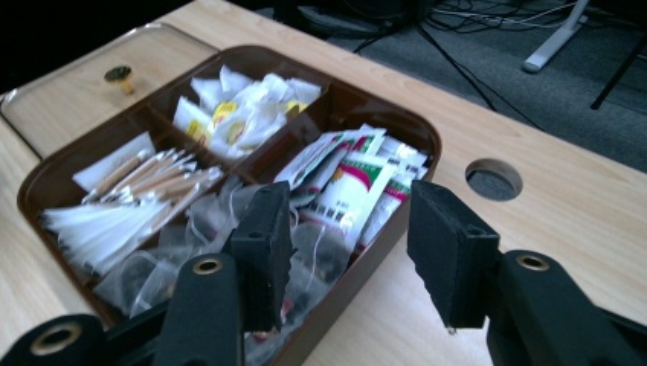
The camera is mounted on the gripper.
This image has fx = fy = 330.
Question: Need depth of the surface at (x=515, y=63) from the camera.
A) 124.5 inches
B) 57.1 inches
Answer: B) 57.1 inches

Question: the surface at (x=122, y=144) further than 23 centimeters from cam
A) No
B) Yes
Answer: B) Yes

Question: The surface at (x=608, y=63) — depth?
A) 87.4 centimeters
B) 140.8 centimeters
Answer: B) 140.8 centimeters

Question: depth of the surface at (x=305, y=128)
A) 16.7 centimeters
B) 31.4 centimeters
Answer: B) 31.4 centimeters

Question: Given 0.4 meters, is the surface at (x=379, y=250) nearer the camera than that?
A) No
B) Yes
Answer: B) Yes

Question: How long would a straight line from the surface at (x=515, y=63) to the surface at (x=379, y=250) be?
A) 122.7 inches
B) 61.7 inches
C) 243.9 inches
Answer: B) 61.7 inches

